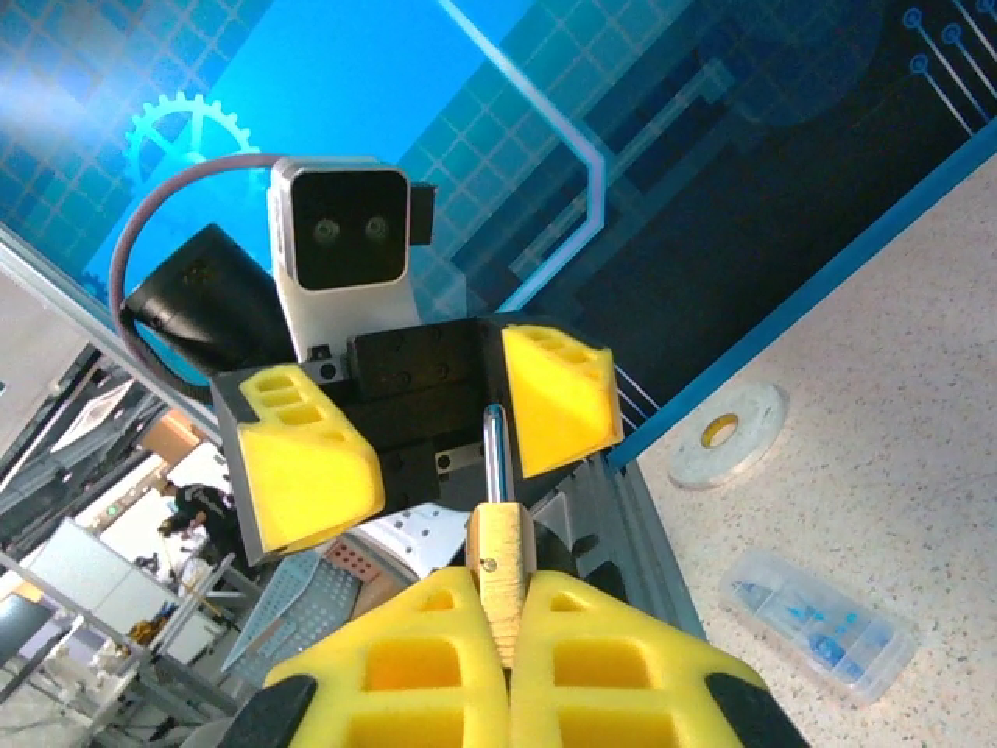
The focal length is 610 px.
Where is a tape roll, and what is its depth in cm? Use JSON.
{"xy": [736, 429], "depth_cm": 54.7}
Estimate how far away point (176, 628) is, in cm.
323.8
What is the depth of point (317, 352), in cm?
22.6
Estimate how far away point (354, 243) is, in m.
0.213
